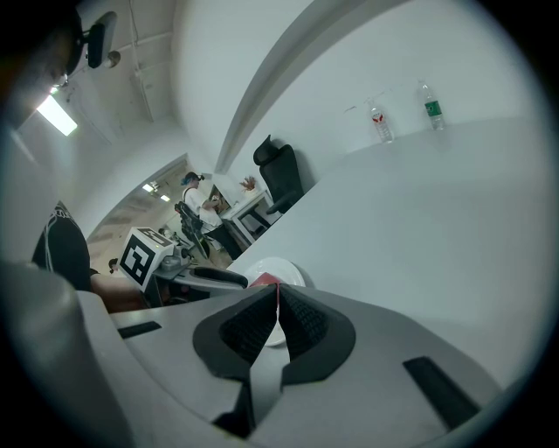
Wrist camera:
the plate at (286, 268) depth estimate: 220 millimeters.
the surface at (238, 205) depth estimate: 1775 millimeters.
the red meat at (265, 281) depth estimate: 203 millimeters.
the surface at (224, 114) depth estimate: 970 millimeters.
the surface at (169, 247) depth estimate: 171 millimeters.
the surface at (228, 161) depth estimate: 1825 millimeters.
